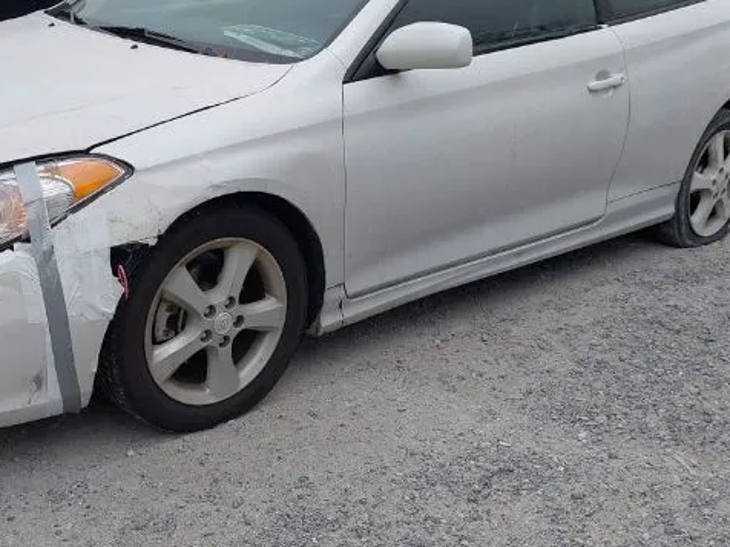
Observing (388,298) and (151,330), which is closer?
(151,330)

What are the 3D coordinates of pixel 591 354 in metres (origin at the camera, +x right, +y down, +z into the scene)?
(0.80, 0.28, 4.01)

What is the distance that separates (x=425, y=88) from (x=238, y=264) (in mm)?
926

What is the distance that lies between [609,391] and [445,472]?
32.7 inches

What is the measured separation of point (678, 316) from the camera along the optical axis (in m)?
4.41

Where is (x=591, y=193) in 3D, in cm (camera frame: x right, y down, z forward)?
(89, -32, 443)

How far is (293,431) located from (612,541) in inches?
37.7

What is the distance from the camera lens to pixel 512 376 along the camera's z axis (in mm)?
3793

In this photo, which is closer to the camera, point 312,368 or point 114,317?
point 114,317

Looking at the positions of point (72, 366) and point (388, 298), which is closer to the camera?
point (72, 366)

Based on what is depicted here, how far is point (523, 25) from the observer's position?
411cm

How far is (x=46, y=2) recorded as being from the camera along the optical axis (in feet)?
23.8

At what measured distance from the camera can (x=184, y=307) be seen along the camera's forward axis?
10.2 feet

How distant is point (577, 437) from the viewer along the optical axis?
343 centimetres

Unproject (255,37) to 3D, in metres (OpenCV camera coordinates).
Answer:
(-0.37, -0.79, 3.63)

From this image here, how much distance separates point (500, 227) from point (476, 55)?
0.63 m

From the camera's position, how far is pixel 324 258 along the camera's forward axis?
136 inches

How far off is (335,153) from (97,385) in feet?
3.28

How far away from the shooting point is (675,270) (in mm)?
4896

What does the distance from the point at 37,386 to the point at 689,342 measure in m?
2.44

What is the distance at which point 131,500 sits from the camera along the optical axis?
2.91 meters
